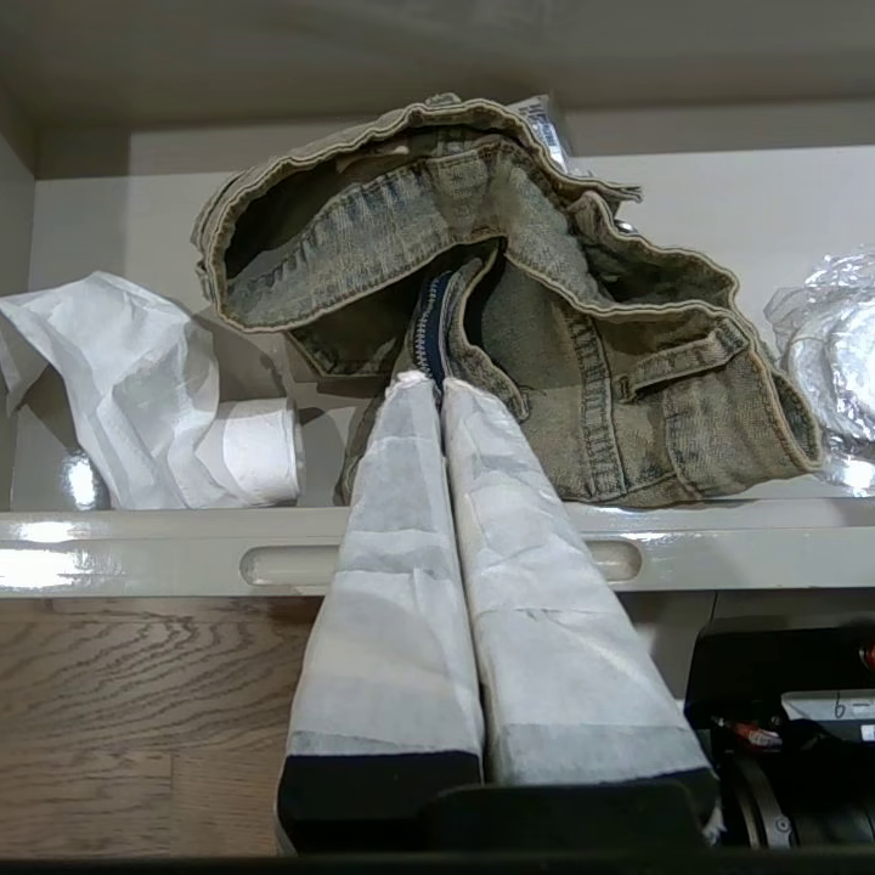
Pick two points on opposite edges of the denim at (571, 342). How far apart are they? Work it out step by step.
Physical size ≈ 21.7 cm
Edge pixels: (277, 159), (789, 478)
Size in the image = √((789 - 277)² + (478 - 159)²) = 603 px
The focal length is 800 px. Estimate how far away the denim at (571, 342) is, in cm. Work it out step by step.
Distance = focal length × physical size / size in the image = 800 × 21.7 / 603 = 28.8 cm
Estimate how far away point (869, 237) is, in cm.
47.5
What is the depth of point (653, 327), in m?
0.279
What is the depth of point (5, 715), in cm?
83.5
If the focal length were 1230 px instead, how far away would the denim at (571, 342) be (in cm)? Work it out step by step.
Distance = focal length × physical size / size in the image = 1230 × 21.7 / 603 = 44.3 cm
